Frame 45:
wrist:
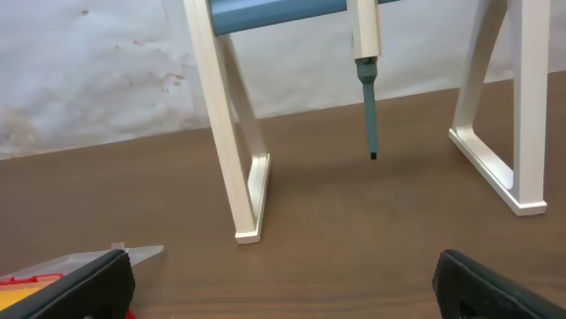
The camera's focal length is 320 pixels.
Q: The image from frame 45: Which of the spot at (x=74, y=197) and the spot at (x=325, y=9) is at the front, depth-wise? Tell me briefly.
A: Looks like the spot at (x=325, y=9).
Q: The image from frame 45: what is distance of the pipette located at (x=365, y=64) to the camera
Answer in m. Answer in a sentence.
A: Its depth is about 0.273 m.
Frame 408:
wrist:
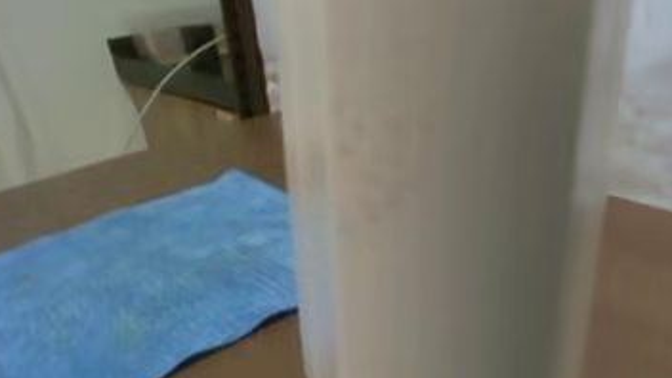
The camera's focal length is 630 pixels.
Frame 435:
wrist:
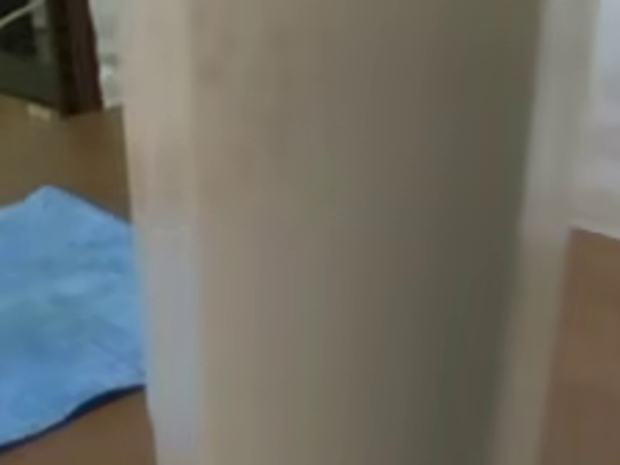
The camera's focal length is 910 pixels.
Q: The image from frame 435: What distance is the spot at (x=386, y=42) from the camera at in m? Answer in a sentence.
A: Its depth is about 0.051 m.
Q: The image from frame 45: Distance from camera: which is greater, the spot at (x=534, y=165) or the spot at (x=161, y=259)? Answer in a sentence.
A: That's the spot at (x=161, y=259).
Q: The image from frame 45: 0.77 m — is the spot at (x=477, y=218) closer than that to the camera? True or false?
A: true
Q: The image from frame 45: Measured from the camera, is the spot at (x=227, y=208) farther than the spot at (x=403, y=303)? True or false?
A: true
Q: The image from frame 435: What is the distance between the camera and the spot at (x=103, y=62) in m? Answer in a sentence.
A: Its depth is about 1.005 m.
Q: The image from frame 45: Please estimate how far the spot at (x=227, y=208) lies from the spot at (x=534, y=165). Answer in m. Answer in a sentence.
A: It comes to 0.331 m.
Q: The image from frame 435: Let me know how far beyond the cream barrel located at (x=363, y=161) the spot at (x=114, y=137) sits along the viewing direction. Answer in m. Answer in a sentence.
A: It's 0.799 m deeper.
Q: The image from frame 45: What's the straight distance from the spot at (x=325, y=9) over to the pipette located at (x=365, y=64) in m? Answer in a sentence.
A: I get 0.061 m.
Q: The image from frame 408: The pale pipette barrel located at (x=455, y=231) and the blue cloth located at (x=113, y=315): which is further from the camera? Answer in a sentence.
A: The blue cloth is further.
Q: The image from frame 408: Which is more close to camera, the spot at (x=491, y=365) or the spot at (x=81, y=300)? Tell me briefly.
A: The spot at (x=491, y=365).
